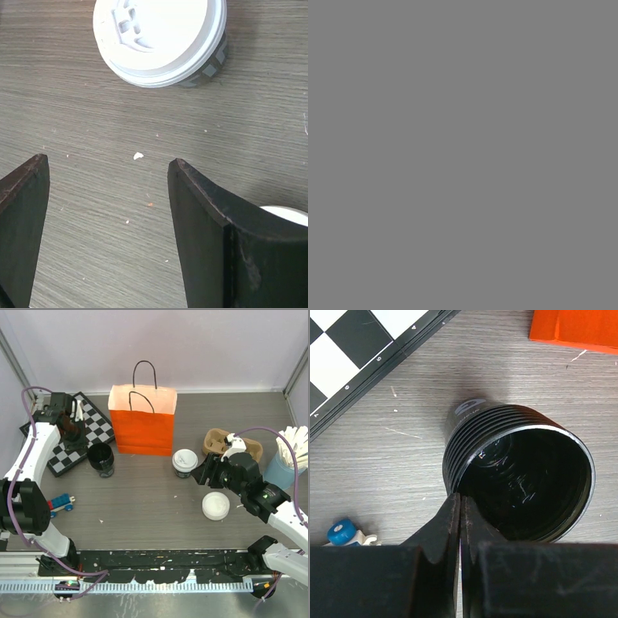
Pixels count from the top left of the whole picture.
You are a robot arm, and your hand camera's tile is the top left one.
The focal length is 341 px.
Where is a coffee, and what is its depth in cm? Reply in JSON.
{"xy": [160, 16], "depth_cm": 21.4}
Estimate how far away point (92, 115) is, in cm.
35.4
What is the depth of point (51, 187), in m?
0.370
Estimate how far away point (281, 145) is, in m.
0.264
